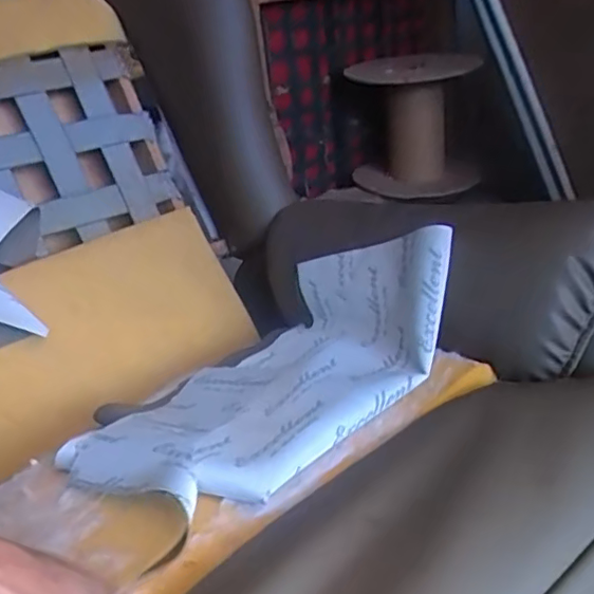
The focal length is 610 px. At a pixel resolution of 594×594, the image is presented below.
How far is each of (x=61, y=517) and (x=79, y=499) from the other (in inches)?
0.84

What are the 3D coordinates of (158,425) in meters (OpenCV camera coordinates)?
(-0.147, 0.136, 0.645)

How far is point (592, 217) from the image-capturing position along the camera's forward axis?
2.146 ft

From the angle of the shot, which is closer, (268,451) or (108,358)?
(268,451)

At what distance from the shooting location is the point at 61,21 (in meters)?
0.958

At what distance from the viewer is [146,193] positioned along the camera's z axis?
3.222 ft

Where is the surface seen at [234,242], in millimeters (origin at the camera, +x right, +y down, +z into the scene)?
(-106, -92, 1029)

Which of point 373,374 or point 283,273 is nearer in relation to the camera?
point 373,374

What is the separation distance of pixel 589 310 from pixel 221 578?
42.6 centimetres

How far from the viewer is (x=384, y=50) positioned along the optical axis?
4.898ft

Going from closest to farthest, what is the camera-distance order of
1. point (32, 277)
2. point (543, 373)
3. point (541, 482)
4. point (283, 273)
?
point (541, 482) → point (543, 373) → point (32, 277) → point (283, 273)

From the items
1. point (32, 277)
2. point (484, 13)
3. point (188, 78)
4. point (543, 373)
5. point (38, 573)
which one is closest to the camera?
point (38, 573)

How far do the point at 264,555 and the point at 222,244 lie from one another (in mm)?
655

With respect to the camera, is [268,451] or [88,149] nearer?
[268,451]

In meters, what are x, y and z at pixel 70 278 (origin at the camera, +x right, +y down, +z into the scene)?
(-0.332, -0.027, 0.894)

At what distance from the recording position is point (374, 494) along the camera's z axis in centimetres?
51.5

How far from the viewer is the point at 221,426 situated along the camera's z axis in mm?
632

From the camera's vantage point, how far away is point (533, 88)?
1.471 meters

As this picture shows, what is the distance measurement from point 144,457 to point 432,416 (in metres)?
0.284

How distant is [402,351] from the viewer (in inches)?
27.04

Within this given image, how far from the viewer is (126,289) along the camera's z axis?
919 millimetres

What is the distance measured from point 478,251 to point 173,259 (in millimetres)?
467

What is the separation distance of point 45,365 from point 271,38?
2.862 ft
